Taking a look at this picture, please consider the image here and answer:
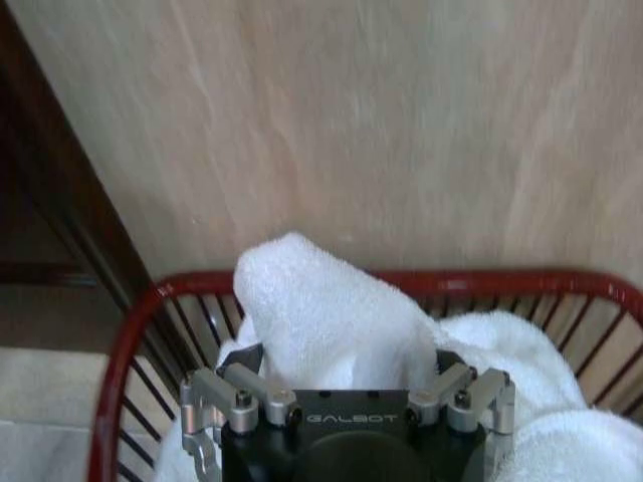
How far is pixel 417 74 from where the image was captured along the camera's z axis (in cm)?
17.3

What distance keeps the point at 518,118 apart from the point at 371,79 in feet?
0.278

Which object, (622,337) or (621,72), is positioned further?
(622,337)

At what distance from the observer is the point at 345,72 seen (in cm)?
17.6

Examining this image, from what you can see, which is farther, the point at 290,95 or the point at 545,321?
the point at 545,321

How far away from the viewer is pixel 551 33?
157 mm

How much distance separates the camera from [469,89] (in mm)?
175

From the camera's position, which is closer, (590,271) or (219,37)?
(219,37)

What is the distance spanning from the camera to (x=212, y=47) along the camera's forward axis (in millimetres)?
175

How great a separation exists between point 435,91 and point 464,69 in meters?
0.016

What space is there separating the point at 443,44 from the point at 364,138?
56 millimetres

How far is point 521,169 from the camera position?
19.7cm

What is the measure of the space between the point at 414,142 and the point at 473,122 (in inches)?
1.31

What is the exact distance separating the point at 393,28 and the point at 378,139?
0.047m

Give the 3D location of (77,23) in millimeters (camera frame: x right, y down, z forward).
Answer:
(-134, -92, 175)

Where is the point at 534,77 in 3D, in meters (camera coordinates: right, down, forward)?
(0.109, -0.067, 0.168)

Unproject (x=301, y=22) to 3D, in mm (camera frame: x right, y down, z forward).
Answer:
(-12, -86, 164)

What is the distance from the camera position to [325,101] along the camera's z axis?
0.609ft

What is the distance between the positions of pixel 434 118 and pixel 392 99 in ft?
0.086

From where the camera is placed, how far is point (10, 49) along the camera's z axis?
0.179 meters

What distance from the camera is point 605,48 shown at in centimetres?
15.8
